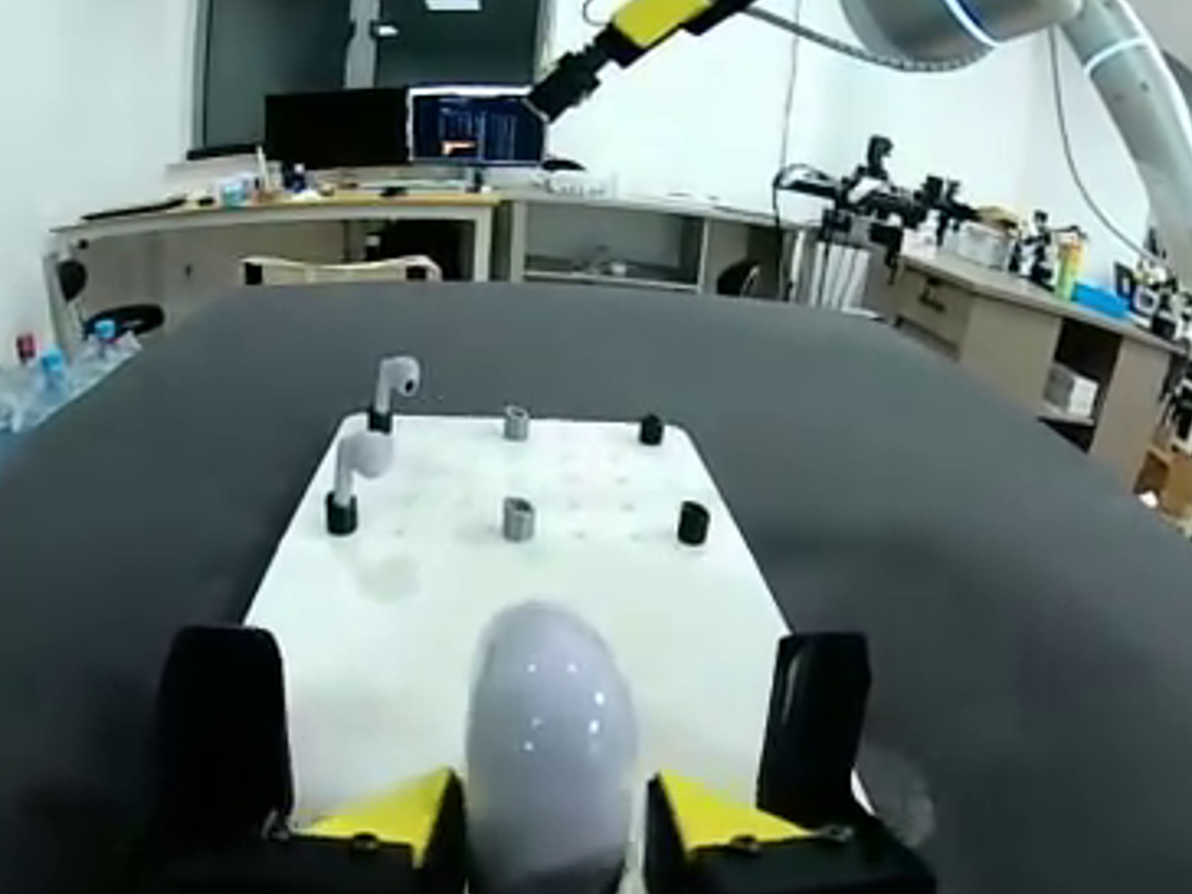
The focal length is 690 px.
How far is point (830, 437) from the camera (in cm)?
35.2
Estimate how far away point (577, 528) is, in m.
0.240
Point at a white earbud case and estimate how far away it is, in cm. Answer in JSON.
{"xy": [555, 735], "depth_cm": 8.3}
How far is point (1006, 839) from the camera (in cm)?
13.2
